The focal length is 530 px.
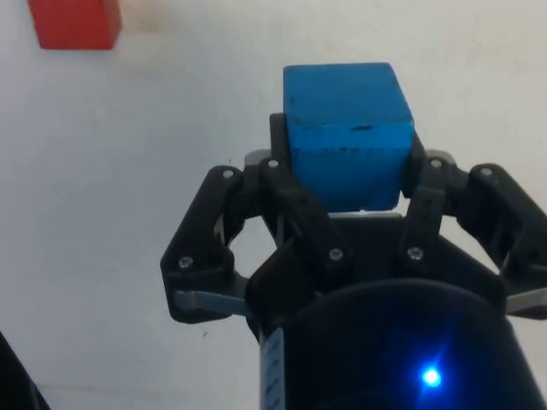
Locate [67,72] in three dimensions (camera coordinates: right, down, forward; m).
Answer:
(-0.164, -0.105, 0.430)

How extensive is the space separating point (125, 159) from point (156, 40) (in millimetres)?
116

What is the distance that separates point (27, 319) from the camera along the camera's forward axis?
60.2 centimetres

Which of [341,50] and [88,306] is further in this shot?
[88,306]

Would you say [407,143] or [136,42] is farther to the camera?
[136,42]

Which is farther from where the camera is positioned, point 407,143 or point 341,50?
point 341,50

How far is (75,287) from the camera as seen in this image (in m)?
0.577

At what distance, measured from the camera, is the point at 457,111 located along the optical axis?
0.478 metres

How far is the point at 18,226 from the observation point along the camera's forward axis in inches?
20.49

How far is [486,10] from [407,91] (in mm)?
85

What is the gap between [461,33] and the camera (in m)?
0.434

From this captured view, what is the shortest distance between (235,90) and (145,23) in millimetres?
87

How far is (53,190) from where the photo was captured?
1.635 feet

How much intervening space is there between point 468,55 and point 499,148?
4.15 inches

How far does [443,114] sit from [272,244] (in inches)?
8.34

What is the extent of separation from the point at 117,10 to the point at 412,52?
0.232 metres

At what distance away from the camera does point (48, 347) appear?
0.634 m

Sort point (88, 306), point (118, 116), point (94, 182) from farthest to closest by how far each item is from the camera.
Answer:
point (88, 306) → point (94, 182) → point (118, 116)

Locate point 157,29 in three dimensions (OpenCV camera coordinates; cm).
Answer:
(-8.9, -13.5, 41.4)

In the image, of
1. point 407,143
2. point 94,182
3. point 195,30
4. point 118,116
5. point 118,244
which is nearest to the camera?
point 407,143

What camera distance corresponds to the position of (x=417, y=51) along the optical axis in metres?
0.440

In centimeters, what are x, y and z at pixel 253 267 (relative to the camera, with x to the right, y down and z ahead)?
(-2.1, 6.8, 57.7)

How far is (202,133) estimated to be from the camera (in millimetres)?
472
